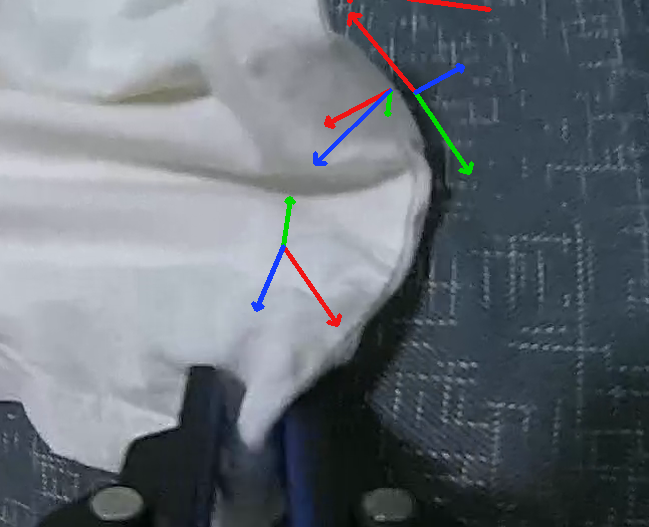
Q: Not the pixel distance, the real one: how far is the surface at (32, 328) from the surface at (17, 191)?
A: about 1.6 inches
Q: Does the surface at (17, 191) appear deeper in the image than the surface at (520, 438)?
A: yes
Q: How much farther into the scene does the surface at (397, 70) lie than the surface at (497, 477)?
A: about 1.2 inches
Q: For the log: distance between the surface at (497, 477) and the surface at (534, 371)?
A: about 1.0 inches
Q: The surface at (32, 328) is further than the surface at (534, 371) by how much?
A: about 1.0 inches
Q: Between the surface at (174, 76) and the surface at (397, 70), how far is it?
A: about 2.3 inches
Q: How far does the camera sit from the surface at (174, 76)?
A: about 6.0 inches
